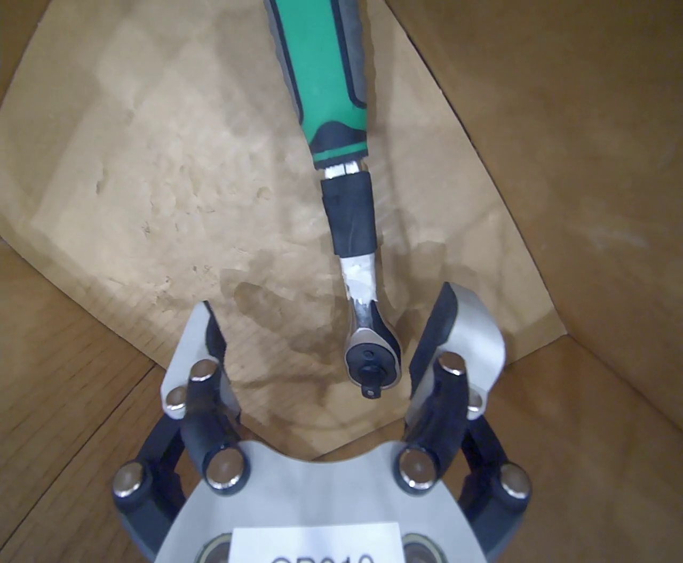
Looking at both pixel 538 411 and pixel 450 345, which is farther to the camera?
pixel 538 411

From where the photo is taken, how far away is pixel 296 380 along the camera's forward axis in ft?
0.558

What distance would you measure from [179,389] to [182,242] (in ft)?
0.262

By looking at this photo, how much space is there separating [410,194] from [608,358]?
11.7 centimetres

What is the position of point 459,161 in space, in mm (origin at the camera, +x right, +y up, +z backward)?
(56, 53, -108)

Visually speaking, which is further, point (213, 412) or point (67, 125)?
point (67, 125)

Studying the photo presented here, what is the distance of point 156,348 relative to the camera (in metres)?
0.164

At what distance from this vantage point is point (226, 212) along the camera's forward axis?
0.408 feet

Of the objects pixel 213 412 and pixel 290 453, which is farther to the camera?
pixel 290 453

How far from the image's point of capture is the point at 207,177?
117mm

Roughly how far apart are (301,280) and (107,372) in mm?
127

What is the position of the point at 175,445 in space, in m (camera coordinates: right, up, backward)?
(-0.048, -0.050, -0.079)

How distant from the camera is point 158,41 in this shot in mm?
94

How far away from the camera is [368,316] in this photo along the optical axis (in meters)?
0.118

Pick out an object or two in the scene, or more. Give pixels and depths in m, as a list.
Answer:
- ratchet wrench [350,219]: 0.101 m

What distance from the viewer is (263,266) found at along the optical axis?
0.447 ft

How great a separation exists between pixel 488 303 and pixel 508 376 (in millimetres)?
46

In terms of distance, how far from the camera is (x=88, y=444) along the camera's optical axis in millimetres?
126
